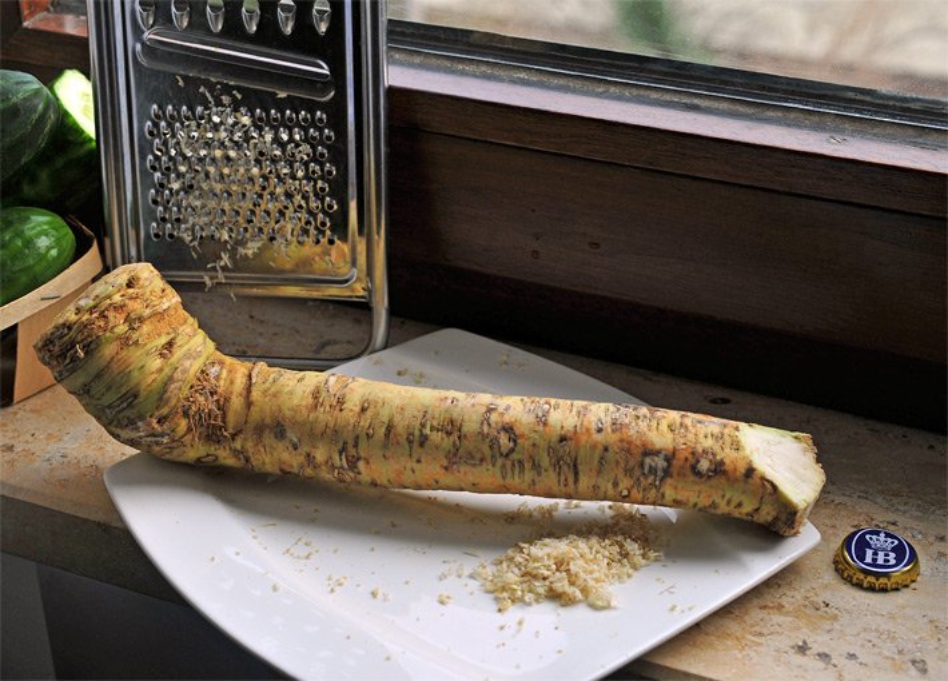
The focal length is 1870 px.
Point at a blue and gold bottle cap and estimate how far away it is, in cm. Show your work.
Pixel: (876, 560)
Edges: (836, 553), (917, 568)
Apparent span = sqrt((917 - 836)^2 + (568 - 553)^2) = 82 px
Physical span ≈ 3.2 cm
Depth = focal length * physical span / apparent span = 1870 * 3.2 / 82 = 73.0 cm
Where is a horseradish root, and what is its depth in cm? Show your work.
Pixel: (405, 425)
Edges: (36, 350), (816, 494)
Apparent span = sqrt((816 - 36)^2 + (494 - 350)^2) = 793 px
Physical span ≈ 30.8 cm
Depth = focal length * physical span / apparent span = 1870 * 30.8 / 793 = 72.6 cm
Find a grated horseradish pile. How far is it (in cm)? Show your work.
Pixel: (573, 562)
Edges: (485, 589), (656, 537)
Apparent span = sqrt((656 - 485)^2 + (589 - 537)^2) = 179 px
Physical span ≈ 6.7 cm
Depth = focal length * physical span / apparent span = 1870 * 6.7 / 179 = 70.0 cm
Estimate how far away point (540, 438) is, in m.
0.72
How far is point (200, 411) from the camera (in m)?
0.74
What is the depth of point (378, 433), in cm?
73.1
